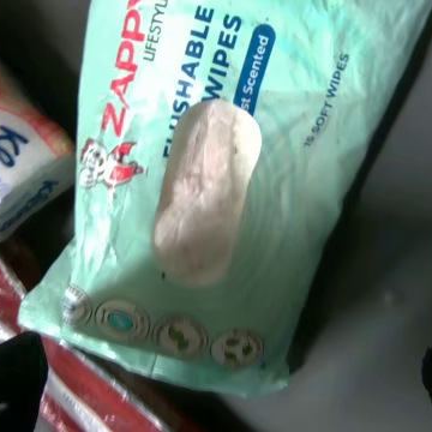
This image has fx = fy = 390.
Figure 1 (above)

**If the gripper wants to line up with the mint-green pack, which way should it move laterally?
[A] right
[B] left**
A

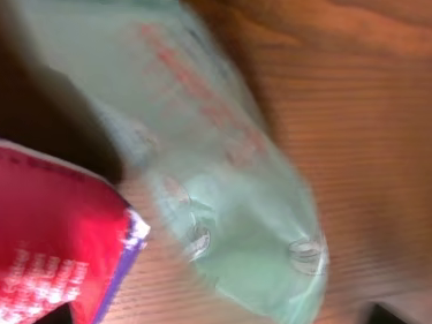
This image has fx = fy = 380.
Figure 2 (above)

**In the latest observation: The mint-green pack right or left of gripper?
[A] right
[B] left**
B

